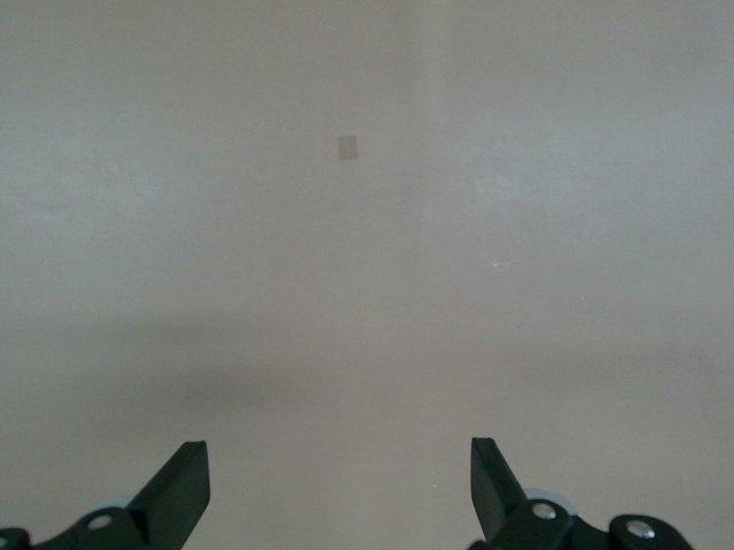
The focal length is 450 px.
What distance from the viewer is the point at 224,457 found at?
1.976 ft

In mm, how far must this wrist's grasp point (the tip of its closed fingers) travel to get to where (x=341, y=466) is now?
487

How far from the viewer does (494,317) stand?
1.958 ft

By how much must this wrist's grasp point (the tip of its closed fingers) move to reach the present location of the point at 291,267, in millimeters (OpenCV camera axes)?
(-92, -78, 416)

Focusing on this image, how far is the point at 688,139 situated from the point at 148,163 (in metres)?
0.704

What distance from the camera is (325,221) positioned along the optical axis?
57.6 centimetres

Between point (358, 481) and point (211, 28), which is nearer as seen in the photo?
point (211, 28)

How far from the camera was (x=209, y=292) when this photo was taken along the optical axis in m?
0.579

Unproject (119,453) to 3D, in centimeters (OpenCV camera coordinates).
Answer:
(-33.9, 23.5, 59.6)

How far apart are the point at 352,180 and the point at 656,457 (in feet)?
1.891

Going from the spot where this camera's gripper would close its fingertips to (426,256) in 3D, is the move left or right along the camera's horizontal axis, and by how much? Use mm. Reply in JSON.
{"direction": "right", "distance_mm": 83}

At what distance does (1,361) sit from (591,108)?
2.750 ft

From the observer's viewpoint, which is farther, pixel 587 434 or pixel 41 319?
pixel 587 434

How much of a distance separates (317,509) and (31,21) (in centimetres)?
72.2

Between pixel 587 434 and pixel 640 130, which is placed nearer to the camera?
pixel 640 130

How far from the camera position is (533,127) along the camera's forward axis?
57.4 cm

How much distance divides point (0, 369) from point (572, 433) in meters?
0.775

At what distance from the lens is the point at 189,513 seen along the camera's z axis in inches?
5.35

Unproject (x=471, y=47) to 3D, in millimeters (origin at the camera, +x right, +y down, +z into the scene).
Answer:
(129, -295, 560)

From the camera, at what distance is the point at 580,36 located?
564 mm

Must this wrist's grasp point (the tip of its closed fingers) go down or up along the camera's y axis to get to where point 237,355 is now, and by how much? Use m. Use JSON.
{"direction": "down", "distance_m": 0.038}

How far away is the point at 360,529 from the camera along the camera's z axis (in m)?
0.620

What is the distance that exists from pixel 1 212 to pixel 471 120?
610mm

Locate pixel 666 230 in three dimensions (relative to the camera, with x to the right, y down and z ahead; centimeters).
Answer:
(39.9, -6.6, 59.4)

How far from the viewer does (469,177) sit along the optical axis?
1.892 feet
